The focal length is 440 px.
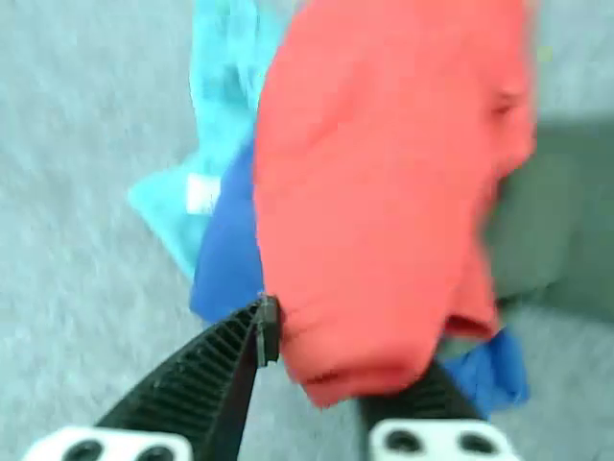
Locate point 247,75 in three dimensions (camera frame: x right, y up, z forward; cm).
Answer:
(-2.7, 8.2, 23.6)

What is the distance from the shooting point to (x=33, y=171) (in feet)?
0.82

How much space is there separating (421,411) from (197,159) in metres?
0.19

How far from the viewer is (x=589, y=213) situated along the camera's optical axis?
0.25 meters

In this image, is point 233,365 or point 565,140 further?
point 565,140

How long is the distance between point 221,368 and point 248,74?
0.590 feet

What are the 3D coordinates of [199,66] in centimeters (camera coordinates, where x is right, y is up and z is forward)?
(-5.3, 8.8, 23.9)

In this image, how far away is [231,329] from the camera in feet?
0.37

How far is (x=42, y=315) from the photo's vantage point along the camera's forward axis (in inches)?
10.13

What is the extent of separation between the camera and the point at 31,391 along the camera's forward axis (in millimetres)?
259

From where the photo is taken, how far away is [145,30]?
0.24m

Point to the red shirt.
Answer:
(384, 174)

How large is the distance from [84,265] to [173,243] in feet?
0.18

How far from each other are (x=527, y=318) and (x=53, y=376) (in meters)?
0.28

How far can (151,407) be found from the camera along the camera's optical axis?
0.277 feet

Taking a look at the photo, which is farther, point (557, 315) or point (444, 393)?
point (557, 315)

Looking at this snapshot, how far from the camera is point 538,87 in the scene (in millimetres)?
248
